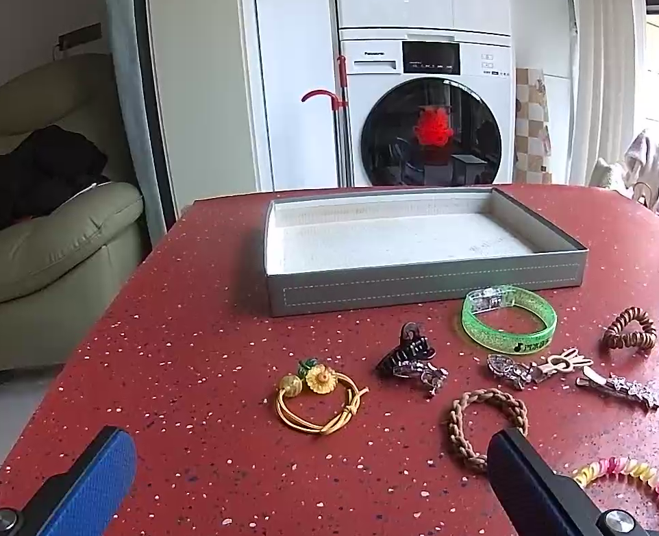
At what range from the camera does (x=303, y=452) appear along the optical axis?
208 mm

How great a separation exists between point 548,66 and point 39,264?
72.25 inches

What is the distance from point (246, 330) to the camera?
12.56 inches

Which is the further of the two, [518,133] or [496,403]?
[518,133]

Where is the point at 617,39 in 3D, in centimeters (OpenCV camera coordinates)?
(89.1, -73.1, 94.3)

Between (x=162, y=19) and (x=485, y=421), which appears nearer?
(x=485, y=421)

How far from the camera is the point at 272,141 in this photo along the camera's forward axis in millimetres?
1414

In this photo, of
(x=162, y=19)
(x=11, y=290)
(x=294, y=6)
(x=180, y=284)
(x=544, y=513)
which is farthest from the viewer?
(x=294, y=6)

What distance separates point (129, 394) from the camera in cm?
25.8

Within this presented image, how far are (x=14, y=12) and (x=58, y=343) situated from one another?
1.928m

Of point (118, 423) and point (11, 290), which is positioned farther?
point (11, 290)

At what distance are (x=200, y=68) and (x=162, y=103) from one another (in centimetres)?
14.7

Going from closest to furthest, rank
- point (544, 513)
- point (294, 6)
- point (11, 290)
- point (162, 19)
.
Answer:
point (544, 513) → point (11, 290) → point (162, 19) → point (294, 6)

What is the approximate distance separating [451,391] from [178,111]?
3.555 feet

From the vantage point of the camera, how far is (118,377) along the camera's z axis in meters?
0.275

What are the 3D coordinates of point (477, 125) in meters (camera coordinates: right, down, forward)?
(0.512, -0.501, 1.346)

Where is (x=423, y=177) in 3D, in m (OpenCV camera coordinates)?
(0.326, -0.317, 1.431)

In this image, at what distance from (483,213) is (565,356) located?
0.303 meters

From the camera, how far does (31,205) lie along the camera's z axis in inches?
39.40

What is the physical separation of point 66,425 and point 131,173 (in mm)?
1260

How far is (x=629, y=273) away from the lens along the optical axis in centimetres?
37.2

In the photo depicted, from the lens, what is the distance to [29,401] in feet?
3.266

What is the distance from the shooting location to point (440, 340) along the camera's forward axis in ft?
0.959
